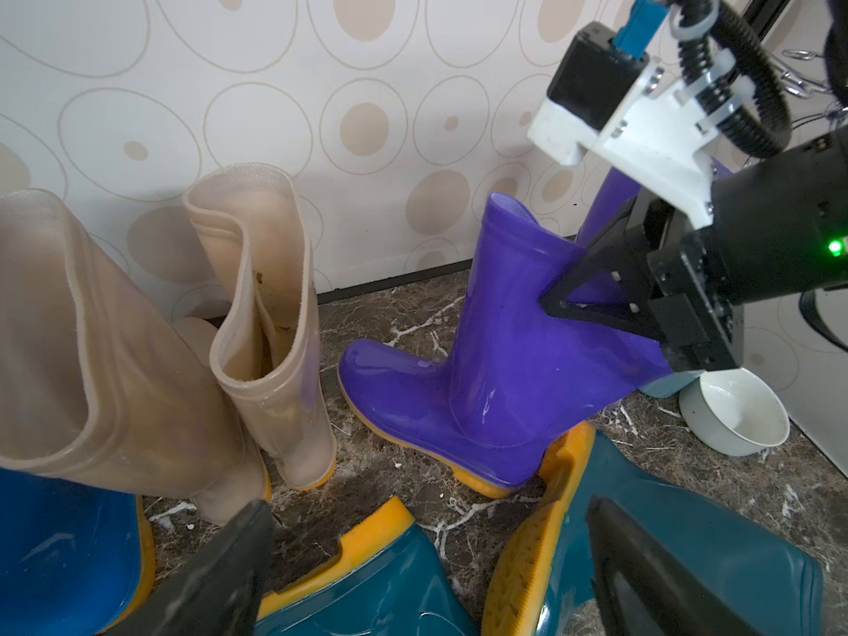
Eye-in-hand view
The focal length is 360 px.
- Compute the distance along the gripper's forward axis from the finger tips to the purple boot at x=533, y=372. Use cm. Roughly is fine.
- 16 cm
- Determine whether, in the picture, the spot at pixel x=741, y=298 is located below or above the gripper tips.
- Above
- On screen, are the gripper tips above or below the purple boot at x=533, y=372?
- Below
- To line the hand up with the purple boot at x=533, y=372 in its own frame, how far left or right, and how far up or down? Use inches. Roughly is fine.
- Right 3 in, then down 3 in
